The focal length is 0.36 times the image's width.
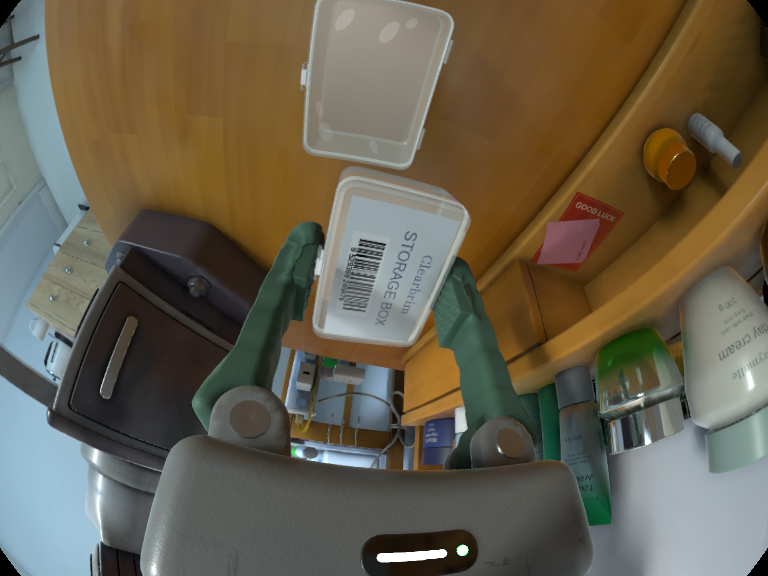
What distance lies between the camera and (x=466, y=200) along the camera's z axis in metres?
0.187

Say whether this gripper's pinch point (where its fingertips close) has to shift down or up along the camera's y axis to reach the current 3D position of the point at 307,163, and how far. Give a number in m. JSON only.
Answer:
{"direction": "up", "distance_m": 0.073}

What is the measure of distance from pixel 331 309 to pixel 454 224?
0.216 feet

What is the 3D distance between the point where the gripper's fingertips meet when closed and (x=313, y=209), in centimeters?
9.9

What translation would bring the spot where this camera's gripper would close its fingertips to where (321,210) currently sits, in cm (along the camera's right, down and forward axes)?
(-4.6, -4.9, 6.8)

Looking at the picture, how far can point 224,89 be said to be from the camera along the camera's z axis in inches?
4.80

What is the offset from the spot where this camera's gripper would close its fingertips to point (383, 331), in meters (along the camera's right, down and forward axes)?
(0.002, 0.032, 0.003)

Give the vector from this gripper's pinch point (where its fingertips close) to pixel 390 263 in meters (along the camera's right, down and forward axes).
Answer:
(0.005, 0.000, -0.020)

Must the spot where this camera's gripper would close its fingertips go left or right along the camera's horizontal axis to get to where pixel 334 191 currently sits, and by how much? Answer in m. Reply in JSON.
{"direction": "left", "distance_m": 0.033}

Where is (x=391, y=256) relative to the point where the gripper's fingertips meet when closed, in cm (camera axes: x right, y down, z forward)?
(0.5, -0.2, -2.2)

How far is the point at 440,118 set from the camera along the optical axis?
0.458ft

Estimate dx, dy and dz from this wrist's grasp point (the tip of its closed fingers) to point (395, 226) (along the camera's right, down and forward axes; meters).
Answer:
(0.006, -0.013, -0.029)

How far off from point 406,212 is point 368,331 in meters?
0.063

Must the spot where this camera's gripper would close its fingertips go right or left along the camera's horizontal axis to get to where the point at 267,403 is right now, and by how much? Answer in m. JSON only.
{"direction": "left", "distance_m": 0.024}

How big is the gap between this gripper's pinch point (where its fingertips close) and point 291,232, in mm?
45

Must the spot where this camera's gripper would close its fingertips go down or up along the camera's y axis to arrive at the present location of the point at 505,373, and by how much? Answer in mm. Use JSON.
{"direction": "down", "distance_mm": 39}

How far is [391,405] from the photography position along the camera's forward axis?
539 millimetres

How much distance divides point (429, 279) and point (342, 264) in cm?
3.9

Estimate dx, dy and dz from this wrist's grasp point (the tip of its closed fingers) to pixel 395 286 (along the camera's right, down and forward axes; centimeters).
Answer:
(0.7, 1.0, -1.2)

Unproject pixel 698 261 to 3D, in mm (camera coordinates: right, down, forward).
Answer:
(141, -12, 67)
